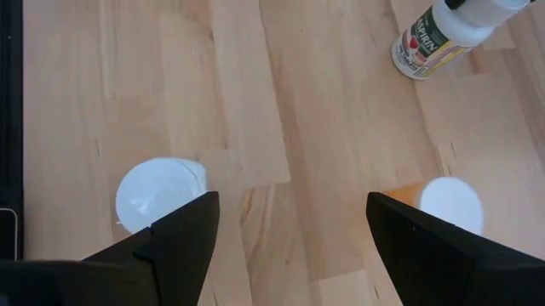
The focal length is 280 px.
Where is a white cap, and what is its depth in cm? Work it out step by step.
Pixel: (449, 201)
Endpoints: (424, 187), (483, 213)
Apparent size = √((483 − 424)² + (213 − 187)²) = 64 px
Real size ≈ 4.2 cm
Distance from the camera = focal length × real size / apparent size = 280 × 4.2 / 64 = 18.4 cm
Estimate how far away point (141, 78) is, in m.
0.23
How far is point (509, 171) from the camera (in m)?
0.26
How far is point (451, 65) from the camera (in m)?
0.28
